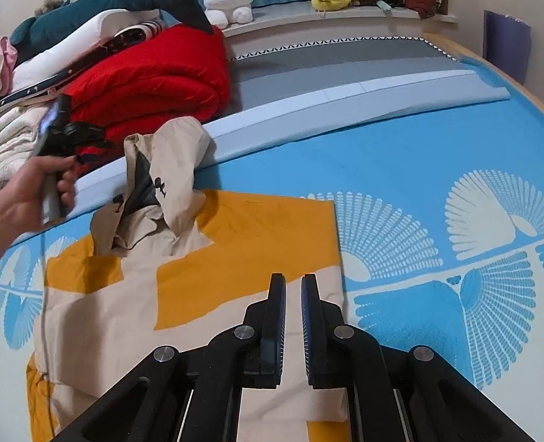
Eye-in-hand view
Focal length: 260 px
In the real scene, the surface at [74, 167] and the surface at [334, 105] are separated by 20.3 inches, point to point.
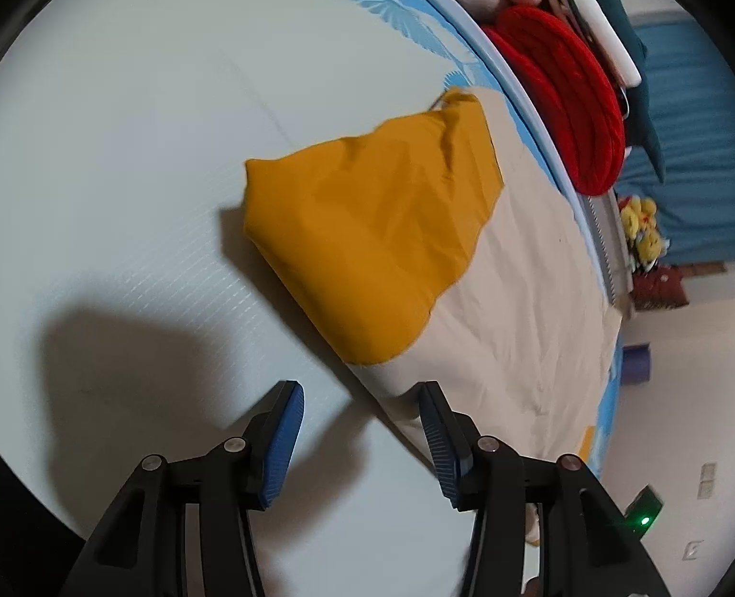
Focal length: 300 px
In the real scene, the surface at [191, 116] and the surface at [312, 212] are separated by 3.8 inches, point to point.
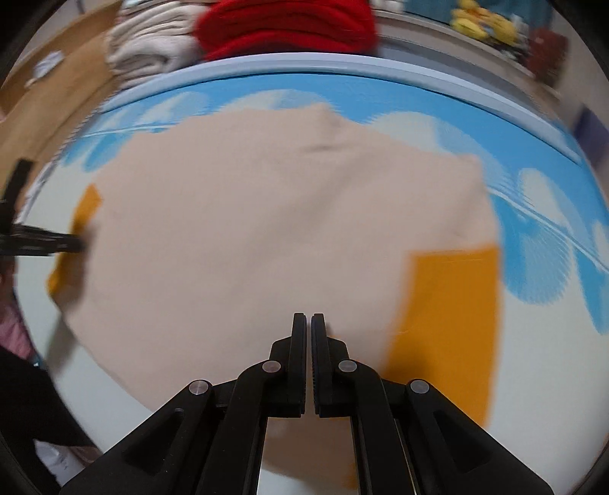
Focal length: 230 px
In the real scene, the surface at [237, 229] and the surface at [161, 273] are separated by 3.1 inches, point to point.
